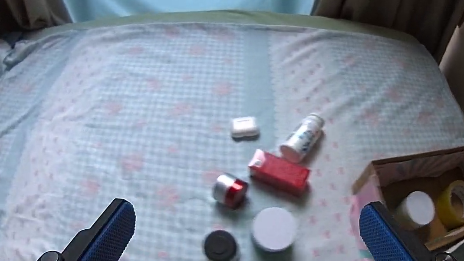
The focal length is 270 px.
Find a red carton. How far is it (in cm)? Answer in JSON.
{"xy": [280, 172], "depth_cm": 45.7}
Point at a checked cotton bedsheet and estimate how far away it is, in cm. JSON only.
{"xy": [118, 130], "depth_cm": 52.9}
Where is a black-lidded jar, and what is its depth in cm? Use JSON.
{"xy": [221, 248], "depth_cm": 36.5}
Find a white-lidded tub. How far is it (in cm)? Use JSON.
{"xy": [274, 235], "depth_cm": 37.8}
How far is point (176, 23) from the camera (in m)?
0.749
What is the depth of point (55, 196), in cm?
42.2
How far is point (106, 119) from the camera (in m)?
0.544
